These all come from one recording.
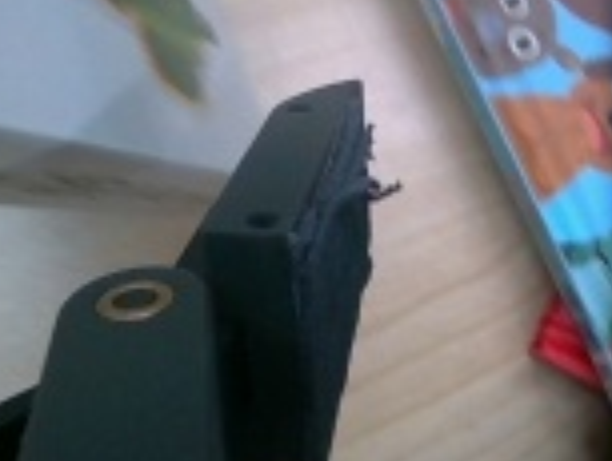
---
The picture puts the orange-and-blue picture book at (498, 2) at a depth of 17.7 cm.
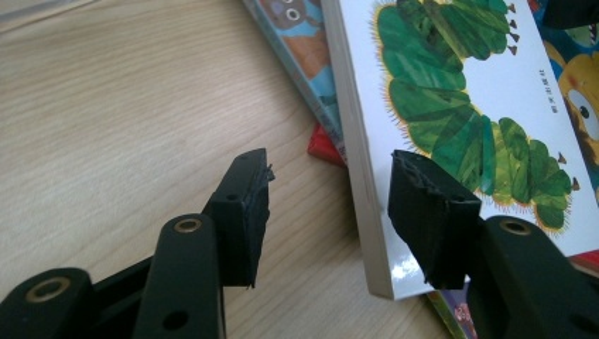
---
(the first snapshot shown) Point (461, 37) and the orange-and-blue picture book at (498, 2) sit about 1.2 cm from each other.
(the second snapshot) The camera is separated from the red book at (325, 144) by 14.9 cm.
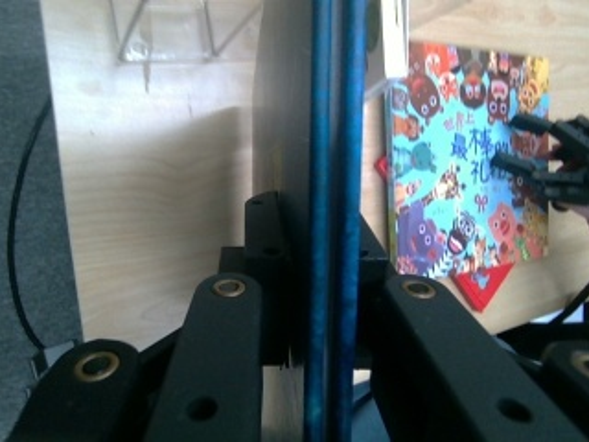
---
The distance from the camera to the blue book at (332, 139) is 7.2 cm.
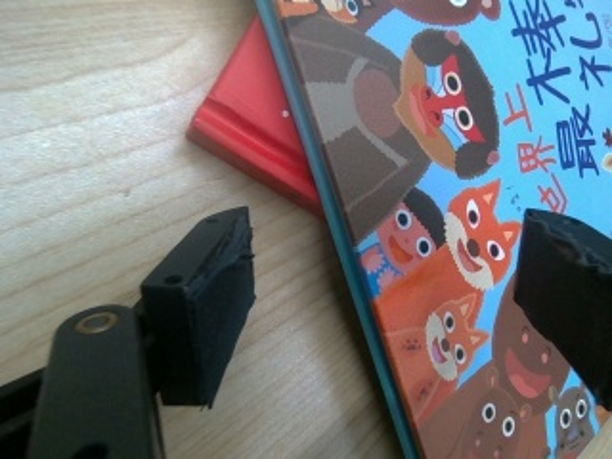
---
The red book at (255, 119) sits 10.2 cm from the camera.
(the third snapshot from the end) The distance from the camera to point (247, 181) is 8.1 cm.
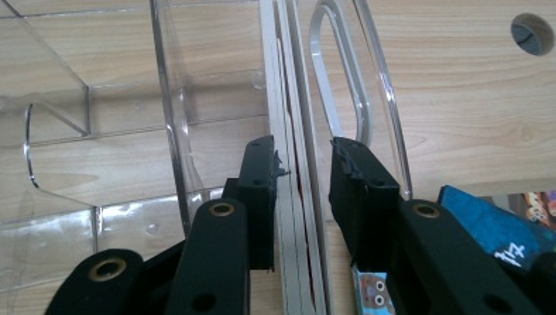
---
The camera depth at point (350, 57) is 13.0 cm.
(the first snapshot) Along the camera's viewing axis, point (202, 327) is 7.2 cm out.
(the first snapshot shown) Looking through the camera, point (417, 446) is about 18.3 cm away.
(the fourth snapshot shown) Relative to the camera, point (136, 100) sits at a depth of 10.1 cm.
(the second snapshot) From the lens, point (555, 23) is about 19.6 cm away.
